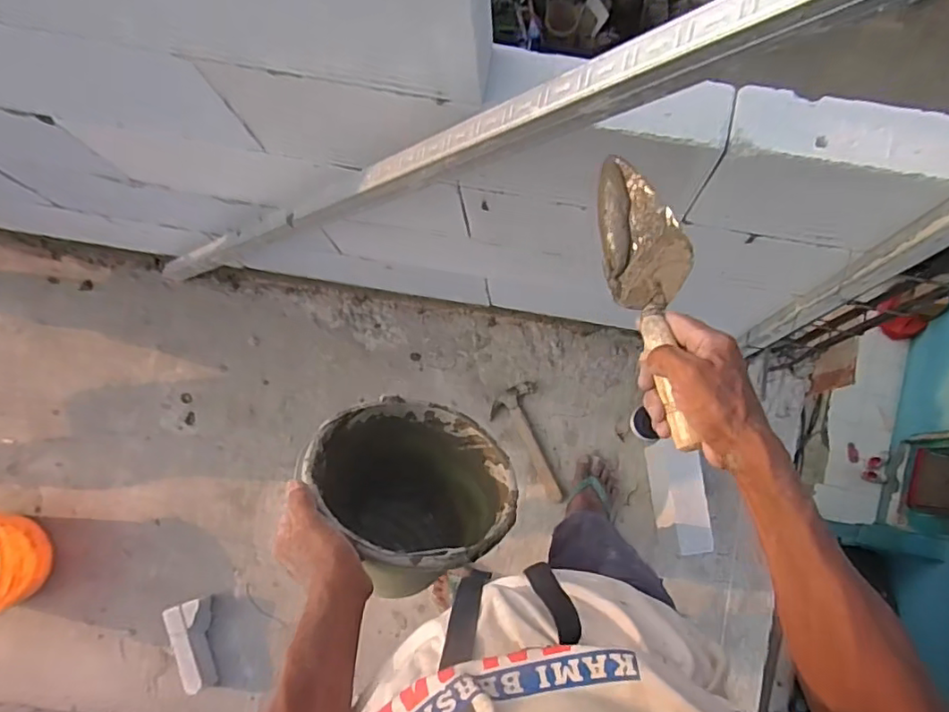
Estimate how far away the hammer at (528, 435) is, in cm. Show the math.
Edge pixels: (522, 381), (553, 502)
Physical size across the view ~ 30.3 cm
Size in the image = sqrt((553 - 522)**2 + (502 - 381)**2) = 125 px
Focal length ~ 590 px
Distance = focal length * physical size / size in the image = 590 * 30.3 / 125 = 143.0 cm
